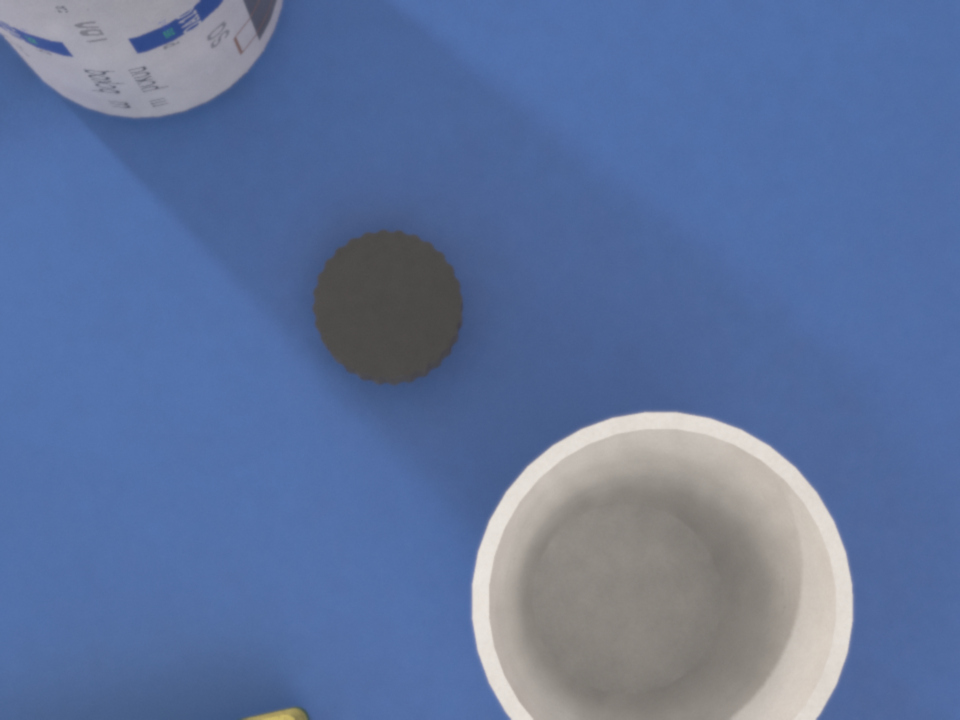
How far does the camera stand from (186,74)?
17.33 inches

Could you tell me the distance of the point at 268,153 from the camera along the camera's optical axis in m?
0.470

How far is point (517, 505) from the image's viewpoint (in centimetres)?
37.0

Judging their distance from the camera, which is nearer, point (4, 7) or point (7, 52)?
point (4, 7)

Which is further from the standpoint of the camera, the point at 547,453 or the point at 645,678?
the point at 645,678

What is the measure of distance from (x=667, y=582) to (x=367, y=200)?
111 millimetres

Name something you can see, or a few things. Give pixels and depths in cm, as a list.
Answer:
- cup [662, 580]: 45.6 cm

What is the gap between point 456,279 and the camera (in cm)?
45.1

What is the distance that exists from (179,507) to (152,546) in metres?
0.011

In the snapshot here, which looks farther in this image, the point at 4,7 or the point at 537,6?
the point at 537,6

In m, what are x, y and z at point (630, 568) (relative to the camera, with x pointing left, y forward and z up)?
(-0.034, 0.456, -0.047)

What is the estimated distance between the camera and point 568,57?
1.551 ft

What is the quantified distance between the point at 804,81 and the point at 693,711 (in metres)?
0.151

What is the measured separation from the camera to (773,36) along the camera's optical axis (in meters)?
0.474

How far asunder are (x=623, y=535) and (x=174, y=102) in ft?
0.461

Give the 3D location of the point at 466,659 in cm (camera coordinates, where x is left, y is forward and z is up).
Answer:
(0.3, 45.8, -6.8)

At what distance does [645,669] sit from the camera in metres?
0.454

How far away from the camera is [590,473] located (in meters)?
0.406
